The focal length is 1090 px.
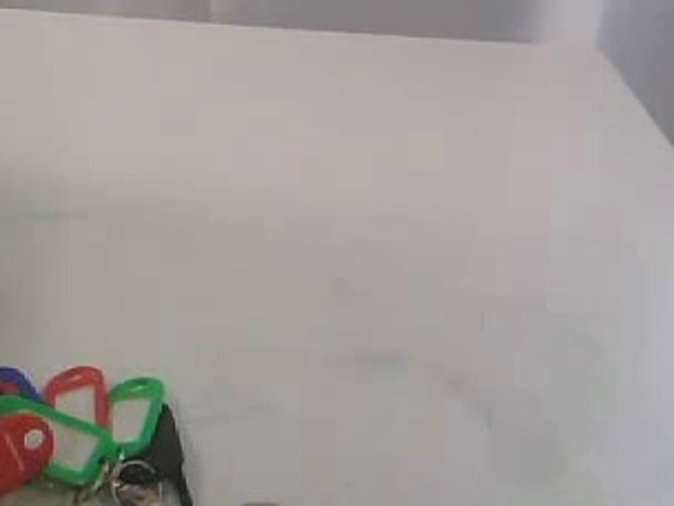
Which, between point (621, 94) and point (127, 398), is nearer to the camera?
point (127, 398)

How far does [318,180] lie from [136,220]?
10.0 centimetres

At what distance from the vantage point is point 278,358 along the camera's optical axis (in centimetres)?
42.3

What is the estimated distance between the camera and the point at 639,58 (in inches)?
32.63

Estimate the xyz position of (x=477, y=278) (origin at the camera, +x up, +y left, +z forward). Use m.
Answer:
(-0.011, -0.062, 0.488)

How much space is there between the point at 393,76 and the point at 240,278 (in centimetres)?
26.1

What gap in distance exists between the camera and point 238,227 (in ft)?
1.658

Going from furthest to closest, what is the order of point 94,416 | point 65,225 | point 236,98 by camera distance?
point 236,98
point 65,225
point 94,416

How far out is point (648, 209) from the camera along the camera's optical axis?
563mm

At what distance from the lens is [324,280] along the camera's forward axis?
47.5 centimetres

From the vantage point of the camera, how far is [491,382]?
1.390 feet

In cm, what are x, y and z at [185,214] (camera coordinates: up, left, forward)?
(1.8, 7.1, 51.0)

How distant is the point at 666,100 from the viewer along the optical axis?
84.8cm

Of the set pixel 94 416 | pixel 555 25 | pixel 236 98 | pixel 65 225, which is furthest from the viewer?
pixel 555 25

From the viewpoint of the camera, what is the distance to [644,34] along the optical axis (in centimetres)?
81.8

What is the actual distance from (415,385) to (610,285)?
0.415 feet

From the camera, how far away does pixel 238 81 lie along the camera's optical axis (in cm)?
65.4

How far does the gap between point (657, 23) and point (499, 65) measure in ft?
0.538

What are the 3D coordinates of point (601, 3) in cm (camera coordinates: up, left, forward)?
(17.9, -19.0, 80.4)

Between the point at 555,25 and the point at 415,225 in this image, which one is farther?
the point at 555,25

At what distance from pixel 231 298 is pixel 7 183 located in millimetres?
139

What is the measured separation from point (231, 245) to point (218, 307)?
50mm

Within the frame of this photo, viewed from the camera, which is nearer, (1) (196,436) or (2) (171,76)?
(1) (196,436)
